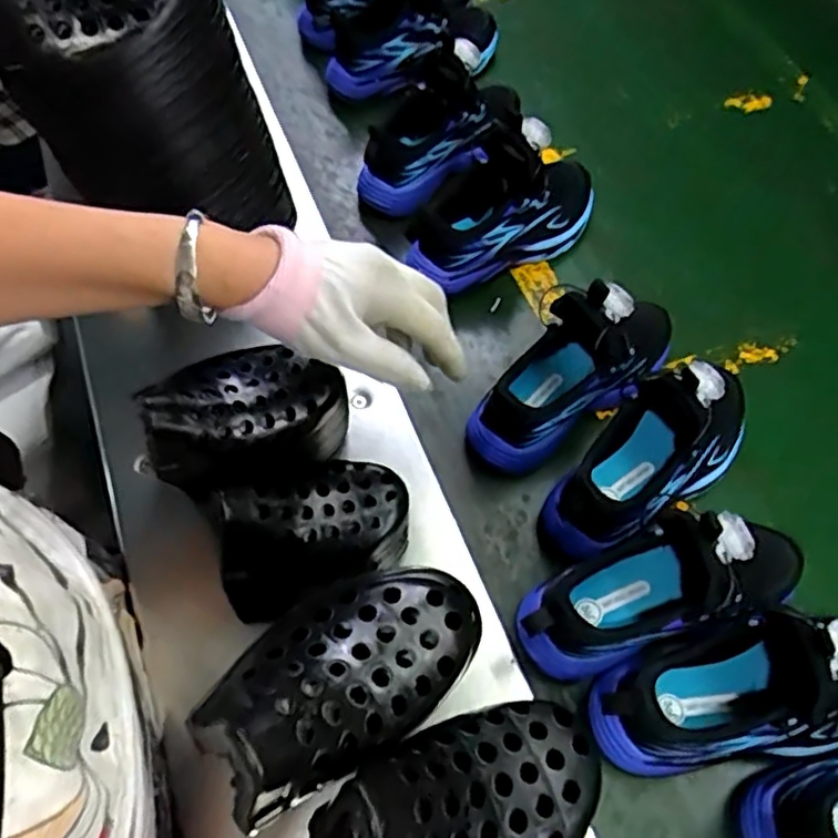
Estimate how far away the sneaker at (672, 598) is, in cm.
47.8
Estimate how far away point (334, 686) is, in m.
0.30
